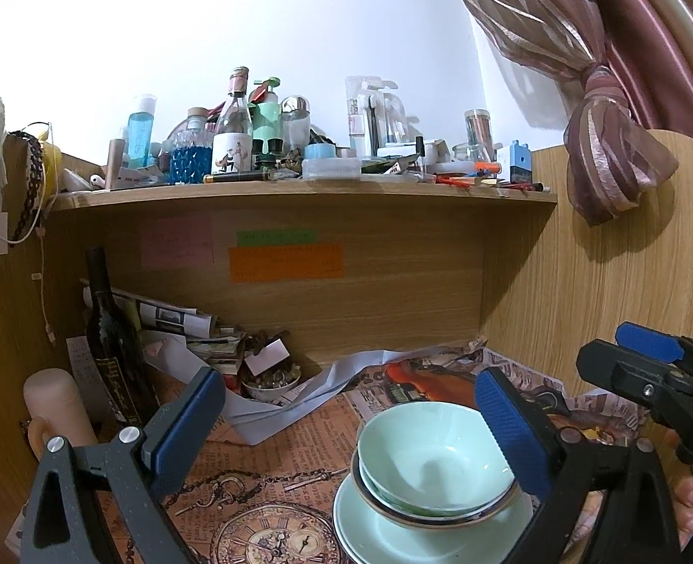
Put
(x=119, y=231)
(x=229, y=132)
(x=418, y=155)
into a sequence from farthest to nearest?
(x=119, y=231) → (x=418, y=155) → (x=229, y=132)

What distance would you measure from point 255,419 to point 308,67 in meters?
0.64

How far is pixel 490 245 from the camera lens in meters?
0.60

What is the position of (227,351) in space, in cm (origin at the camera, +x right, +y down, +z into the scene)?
(-17.8, 10.4, 42.6)

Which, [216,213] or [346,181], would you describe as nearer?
[346,181]

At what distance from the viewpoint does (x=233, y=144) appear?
32.2 cm

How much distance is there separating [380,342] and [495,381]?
1.730ft

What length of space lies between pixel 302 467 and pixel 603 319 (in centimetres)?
46.7

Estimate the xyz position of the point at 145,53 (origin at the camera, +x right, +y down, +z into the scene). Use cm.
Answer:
(-42.3, -47.7, 40.2)

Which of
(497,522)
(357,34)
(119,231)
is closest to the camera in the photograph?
(497,522)

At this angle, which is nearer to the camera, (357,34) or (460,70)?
(357,34)

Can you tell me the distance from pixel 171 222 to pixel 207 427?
0.50 meters

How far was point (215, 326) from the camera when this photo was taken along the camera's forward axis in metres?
0.49

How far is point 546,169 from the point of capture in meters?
0.42

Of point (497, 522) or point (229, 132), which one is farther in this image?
point (229, 132)

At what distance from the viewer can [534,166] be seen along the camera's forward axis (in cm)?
44.6

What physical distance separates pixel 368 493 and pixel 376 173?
342 millimetres

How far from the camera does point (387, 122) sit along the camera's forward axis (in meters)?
0.51

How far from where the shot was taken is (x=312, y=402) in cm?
47.8

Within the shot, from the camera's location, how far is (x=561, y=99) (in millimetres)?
376

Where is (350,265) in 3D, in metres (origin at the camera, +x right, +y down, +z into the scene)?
(0.007, -0.030, 0.574)

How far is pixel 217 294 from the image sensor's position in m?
0.52

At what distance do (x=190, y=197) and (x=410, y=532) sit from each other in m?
0.41
